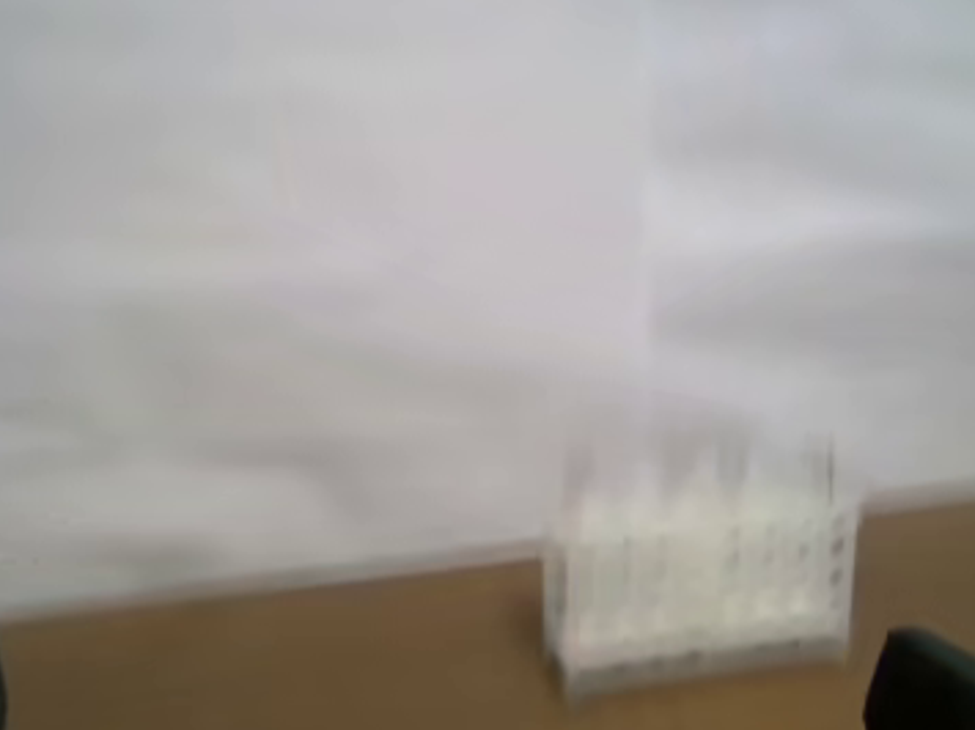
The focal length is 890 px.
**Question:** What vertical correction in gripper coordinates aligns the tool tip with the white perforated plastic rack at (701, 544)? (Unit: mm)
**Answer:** Go 247mm down.

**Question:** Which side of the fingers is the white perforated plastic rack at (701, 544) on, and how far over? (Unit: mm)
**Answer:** Around 133mm to the right.

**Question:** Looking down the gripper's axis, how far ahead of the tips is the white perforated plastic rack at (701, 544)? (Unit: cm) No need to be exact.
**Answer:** 34cm.

